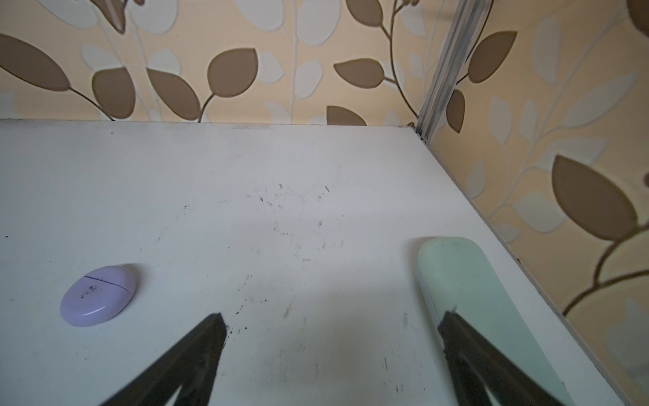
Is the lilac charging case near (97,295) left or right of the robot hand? left
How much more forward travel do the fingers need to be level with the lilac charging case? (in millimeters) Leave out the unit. 80
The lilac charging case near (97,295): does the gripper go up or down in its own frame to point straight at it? down
